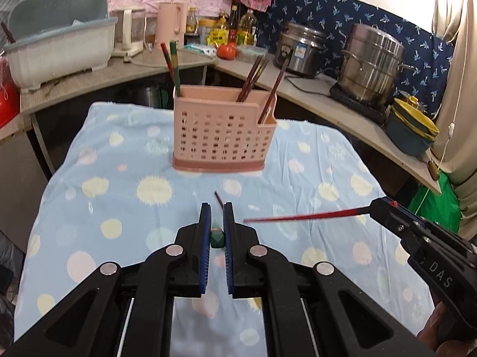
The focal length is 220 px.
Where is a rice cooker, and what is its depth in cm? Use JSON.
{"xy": [300, 50], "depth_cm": 90.2}
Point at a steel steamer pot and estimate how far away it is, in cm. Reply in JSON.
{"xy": [370, 62], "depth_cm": 62.8}
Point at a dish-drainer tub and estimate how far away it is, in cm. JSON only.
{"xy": [59, 41], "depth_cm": 45.2}
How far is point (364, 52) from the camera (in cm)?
63.2
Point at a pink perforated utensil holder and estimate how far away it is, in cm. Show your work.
Pixel: (222, 134)
Edge pixels: (174, 127), (274, 131)
Apparent span = sqrt((274 - 174)^2 + (131 - 127)^2) = 100 px
True span ≈ 17.9 cm
Distance = focal length * true span / apparent span = 220 * 17.9 / 100 = 39.4 cm
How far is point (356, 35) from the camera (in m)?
0.64
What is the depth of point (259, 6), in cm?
113.8
